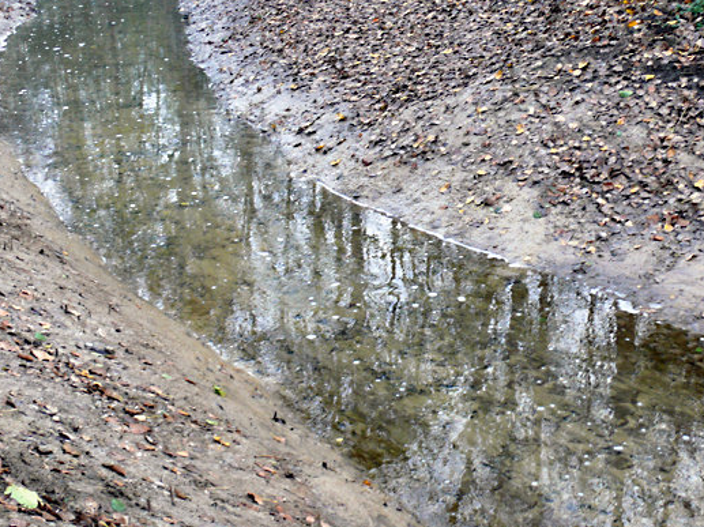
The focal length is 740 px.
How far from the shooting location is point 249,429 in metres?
5.83

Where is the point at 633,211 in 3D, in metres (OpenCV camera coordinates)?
(3.38, -0.62, 8.79)

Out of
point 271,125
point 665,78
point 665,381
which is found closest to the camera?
point 665,381

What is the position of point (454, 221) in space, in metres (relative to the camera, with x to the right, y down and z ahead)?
(1.31, -0.54, 9.46)

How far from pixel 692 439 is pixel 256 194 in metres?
6.63

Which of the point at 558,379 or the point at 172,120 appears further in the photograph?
the point at 172,120

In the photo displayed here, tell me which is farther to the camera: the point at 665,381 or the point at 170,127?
the point at 170,127

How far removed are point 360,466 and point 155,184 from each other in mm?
6367

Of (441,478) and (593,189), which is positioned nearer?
(441,478)

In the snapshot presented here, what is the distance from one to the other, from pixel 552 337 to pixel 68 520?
194 inches

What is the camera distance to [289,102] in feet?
42.7

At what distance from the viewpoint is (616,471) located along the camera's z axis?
5.65 m

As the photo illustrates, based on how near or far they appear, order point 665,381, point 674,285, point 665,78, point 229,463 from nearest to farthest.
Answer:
point 229,463 < point 665,381 < point 674,285 < point 665,78

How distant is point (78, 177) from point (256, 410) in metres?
6.33

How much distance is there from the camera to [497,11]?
43.5 ft

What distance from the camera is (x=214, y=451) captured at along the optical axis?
5.22 meters

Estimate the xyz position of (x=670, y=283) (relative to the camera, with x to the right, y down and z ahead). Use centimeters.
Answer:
(343, 22, 789)

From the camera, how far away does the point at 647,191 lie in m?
8.93

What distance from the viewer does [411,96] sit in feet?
38.6

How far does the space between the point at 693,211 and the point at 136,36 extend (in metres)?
13.8

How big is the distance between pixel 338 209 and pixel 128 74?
7.53 meters

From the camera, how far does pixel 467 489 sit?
559 cm

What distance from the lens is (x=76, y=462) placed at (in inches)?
173
